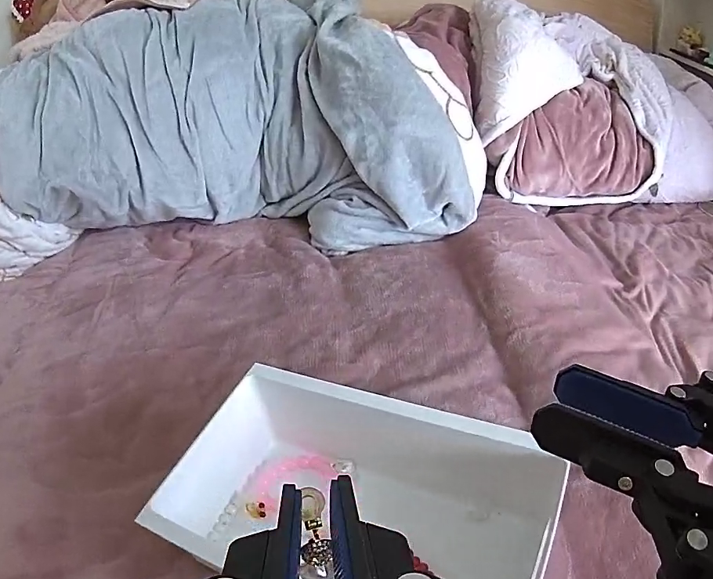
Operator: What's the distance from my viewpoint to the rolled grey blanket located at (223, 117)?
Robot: 75.8 cm
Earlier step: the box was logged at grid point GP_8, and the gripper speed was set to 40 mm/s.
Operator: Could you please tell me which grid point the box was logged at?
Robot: The box was logged at grid point GP_8.
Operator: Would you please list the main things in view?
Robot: There is a bed with a pink cover, a grey blanket, other bunched bedding, a white box holding beaded jewellery, and black gripper jaws.
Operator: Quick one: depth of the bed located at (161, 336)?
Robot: 61.4 cm
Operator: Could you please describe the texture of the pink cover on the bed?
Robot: It looks soft and plush, with gentle wrinkles across it.
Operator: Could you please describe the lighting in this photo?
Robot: Soft, fairly bright indoor light.
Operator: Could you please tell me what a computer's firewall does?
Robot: A firewall monitors network traffic and blocks connections that its rules do not allow.
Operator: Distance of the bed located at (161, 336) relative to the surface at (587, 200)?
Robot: 83.9 cm
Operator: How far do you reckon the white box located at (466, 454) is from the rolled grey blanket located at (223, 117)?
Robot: 65.5 cm
